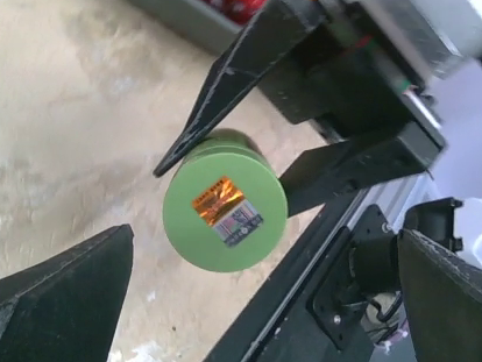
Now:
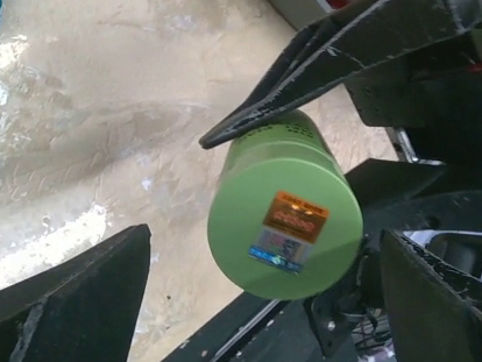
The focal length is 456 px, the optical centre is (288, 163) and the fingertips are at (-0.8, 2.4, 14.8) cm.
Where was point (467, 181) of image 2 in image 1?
[366, 143]
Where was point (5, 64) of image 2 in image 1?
out of view
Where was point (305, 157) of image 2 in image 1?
[221, 151]
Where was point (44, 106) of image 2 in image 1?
[18, 187]
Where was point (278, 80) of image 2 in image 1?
[200, 106]
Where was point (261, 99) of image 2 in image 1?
[190, 124]
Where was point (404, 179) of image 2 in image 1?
[325, 158]
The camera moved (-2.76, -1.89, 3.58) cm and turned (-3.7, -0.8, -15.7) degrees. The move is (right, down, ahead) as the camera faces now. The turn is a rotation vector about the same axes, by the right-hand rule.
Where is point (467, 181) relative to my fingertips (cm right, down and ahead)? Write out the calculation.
Same point in image 1: (366, 143)
Lens distortion: small
Corrected for the turn = (366, 143) rotated by (3.7, 0.8, 15.7) degrees = (379, 137)
Shift in x = 379 - 467 = -88 px
Pixels from centre = 379 - 288 = 91 px
Depth = (focal length * move right - pixels from centre * move ahead) / shift = (456 * (-2.76) - 91 * 3.58) / (-88) = (-1258.56 - 325.78) / (-88) = -1584.34 / (-88) = 18.0 cm
Right of the camera = (x - centre x) * depth / focal length = (467 - 288) * 18.0 / 456 = 7.1 cm
Down from the camera = (y - centre y) * depth / focal length = (181 - 163) * 18.0 / 456 = 0.7 cm
From the fingertips = (right, down, depth) - fingertips = (7.1, 0.7, 18.0) - (-0.8, 2.4, 14.8) = (7.9, -1.7, 3.2) cm
If I closed now, would that point be between the fingertips? no
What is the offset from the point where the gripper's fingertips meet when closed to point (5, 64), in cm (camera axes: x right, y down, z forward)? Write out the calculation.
Same point in image 1: out of view, so can't triangulate
Estimated depth ≈ 25.6 cm
Right of the camera ≈ -16.1 cm
Down from the camera ≈ -5.6 cm
From the fingertips = (right, down, depth) - fingertips = (-16.1, -5.6, 25.6) - (-0.8, 2.4, 14.8) = (-15.3, -8.0, 10.8) cm
If I closed now, would that point be between the fingertips? no
